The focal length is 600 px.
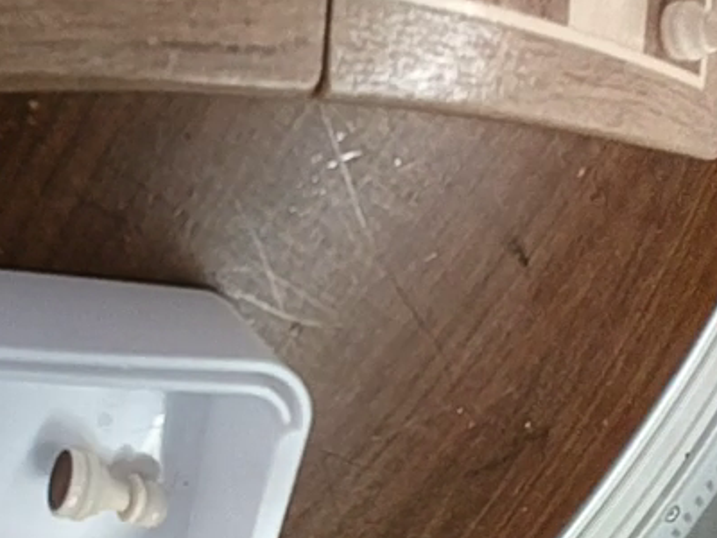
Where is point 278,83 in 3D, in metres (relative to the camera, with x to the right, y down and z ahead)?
(-0.013, -0.032, 0.100)

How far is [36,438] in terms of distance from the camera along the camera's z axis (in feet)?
0.38

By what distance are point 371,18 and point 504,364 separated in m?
0.12

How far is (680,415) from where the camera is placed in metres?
0.25

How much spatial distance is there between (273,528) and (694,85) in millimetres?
160

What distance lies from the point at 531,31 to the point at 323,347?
8.9cm

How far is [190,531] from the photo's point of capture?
137 millimetres

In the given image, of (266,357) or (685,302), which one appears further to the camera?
(685,302)

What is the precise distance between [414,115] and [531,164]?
41 mm

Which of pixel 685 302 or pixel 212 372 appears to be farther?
pixel 685 302

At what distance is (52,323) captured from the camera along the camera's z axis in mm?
88

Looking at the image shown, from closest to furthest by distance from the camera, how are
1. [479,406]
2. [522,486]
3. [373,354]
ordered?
[373,354]
[479,406]
[522,486]

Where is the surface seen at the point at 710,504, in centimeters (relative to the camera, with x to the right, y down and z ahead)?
(21.5, 13.4, 30.3)

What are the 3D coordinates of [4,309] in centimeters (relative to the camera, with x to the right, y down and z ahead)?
(-5.9, 0.6, 8.8)

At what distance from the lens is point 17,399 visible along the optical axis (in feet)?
0.37

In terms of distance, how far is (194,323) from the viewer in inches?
4.14

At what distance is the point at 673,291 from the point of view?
21.7cm

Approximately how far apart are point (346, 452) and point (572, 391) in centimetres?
9.0

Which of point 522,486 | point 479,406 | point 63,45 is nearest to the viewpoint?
point 63,45

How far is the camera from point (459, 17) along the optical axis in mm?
112

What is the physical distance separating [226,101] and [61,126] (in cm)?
3.4

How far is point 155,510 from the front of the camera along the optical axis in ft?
0.42

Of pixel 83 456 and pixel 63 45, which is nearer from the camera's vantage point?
pixel 63 45
